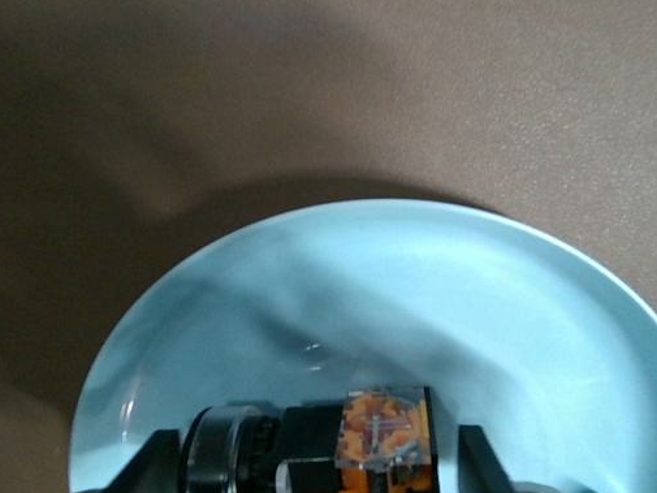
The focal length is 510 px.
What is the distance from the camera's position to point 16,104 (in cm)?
14.3

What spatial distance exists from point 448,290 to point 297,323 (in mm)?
45

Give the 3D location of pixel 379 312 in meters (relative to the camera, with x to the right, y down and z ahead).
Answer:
(0.015, 0.019, 0.145)

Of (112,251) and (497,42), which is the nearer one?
(497,42)

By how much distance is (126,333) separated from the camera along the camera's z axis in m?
0.14

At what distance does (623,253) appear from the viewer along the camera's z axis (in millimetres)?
137

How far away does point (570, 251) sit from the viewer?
125 mm

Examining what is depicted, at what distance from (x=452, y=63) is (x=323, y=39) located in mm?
34

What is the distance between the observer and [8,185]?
14.9 cm

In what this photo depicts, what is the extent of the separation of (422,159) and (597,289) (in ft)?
0.19

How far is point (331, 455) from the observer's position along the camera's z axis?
12.3 cm

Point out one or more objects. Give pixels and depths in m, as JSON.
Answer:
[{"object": "orange switch", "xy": [370, 466], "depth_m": 0.118}, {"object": "light blue plate", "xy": [388, 285], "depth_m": 0.143}]

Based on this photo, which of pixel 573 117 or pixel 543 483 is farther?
pixel 543 483

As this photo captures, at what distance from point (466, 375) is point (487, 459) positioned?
2.8 centimetres

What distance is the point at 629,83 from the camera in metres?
0.13

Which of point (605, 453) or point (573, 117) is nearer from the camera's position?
point (573, 117)

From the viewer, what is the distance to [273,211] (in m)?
0.14

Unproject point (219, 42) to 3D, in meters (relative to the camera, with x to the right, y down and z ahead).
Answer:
(-0.028, -0.053, 0.133)
